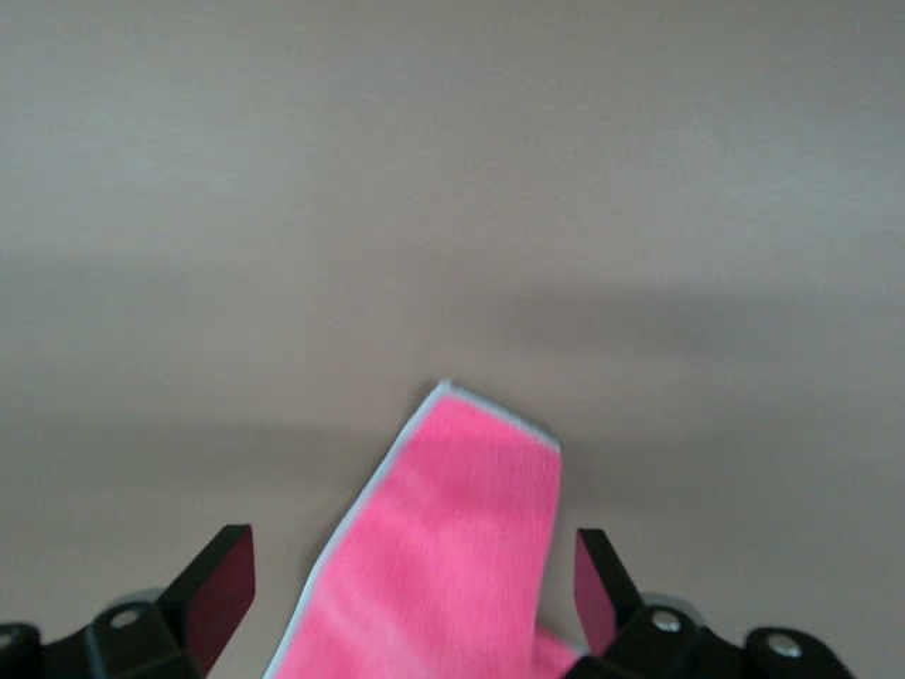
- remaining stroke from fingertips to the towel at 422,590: 9.9 cm
